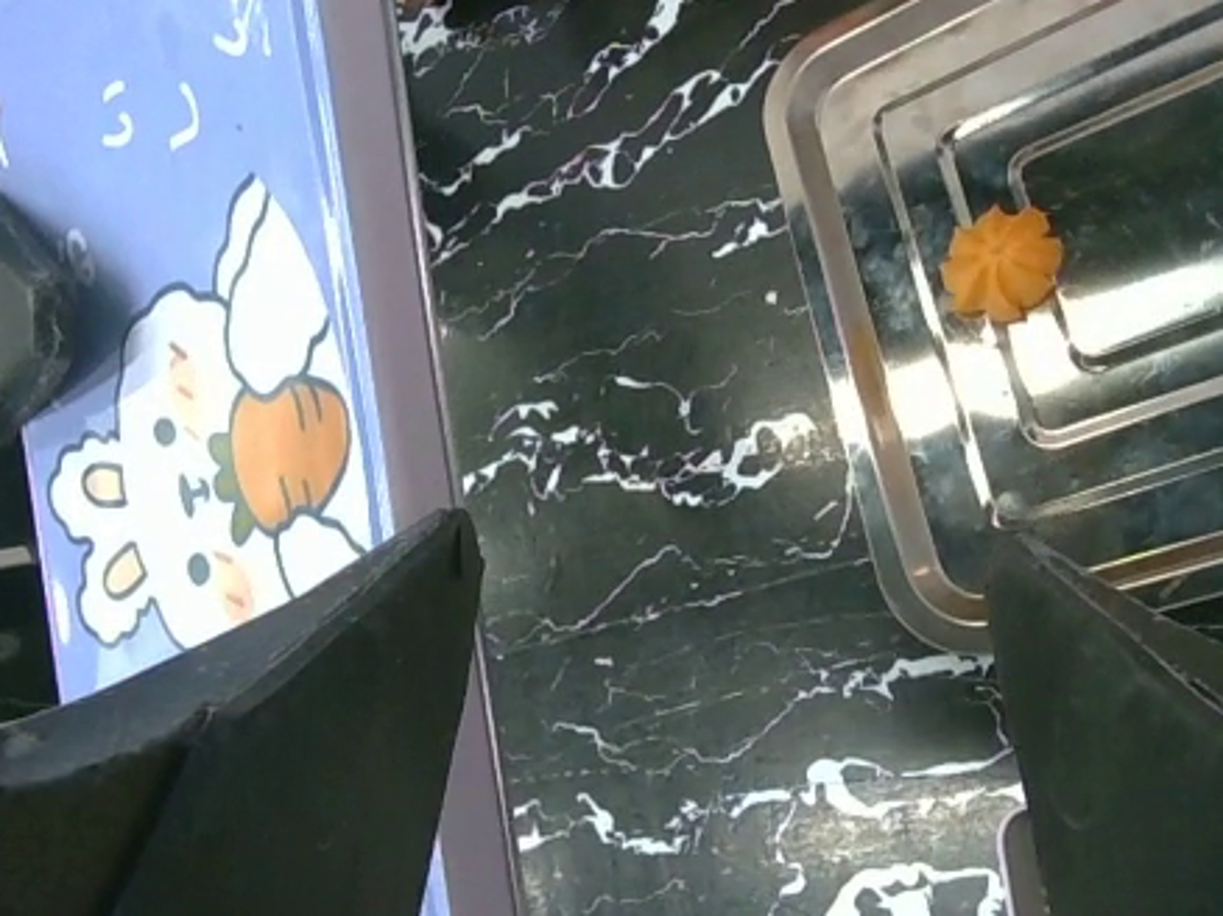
**Determine whether the tin lid at x=157, y=93 or the orange flower-shaped cookie at x=1003, y=266 is closer to the camera.**
the tin lid

**Could a parallel gripper set to 0.7 in close around the orange flower-shaped cookie at x=1003, y=266?**
no

**what's the real distance the orange flower-shaped cookie at x=1003, y=266 to the tin lid at x=157, y=93
Roughly is fine.**
11 in

